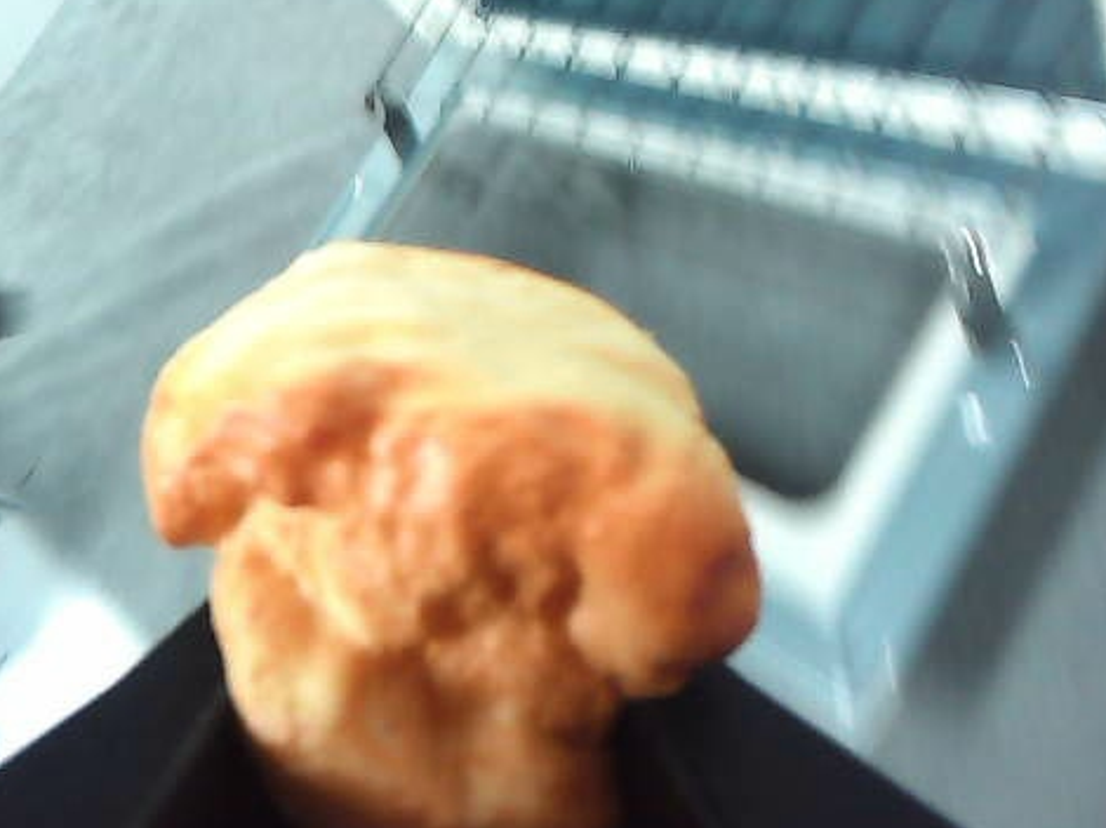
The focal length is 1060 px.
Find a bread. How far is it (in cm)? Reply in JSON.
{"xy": [457, 481], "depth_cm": 7.3}
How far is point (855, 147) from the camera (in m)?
0.37
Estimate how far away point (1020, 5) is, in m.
0.35
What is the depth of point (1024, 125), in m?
0.29
